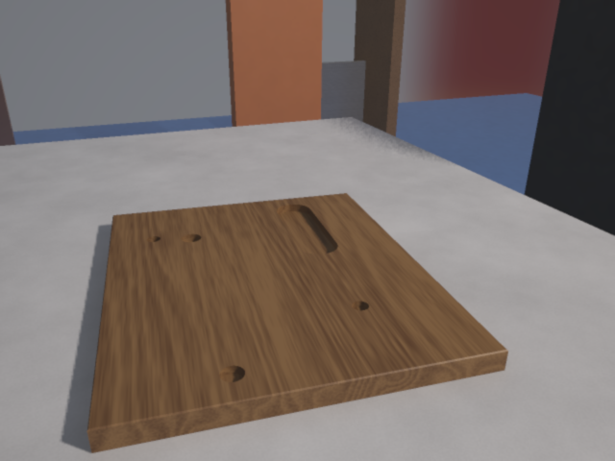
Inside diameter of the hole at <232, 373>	9 mm
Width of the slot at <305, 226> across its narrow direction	21 mm
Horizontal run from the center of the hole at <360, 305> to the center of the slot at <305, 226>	88 mm
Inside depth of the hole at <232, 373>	4 mm
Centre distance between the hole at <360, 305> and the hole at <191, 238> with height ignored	110 mm
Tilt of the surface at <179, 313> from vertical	90 deg
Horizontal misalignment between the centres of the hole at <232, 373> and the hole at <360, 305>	67 mm
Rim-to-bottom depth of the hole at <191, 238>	4 mm
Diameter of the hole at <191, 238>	11 mm
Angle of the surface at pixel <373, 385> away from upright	0 deg
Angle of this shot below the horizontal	24 deg
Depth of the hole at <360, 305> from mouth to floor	3 mm
